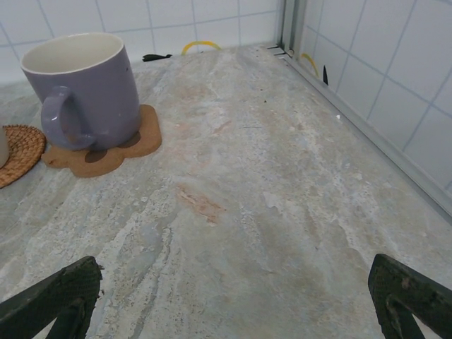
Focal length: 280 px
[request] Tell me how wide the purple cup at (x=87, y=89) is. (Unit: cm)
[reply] 8.4 centimeters
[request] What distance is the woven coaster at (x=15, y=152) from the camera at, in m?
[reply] 0.282 meters
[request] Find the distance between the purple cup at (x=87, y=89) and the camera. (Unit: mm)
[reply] 226 millimeters
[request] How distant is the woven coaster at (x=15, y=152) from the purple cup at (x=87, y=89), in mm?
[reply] 128 millimeters
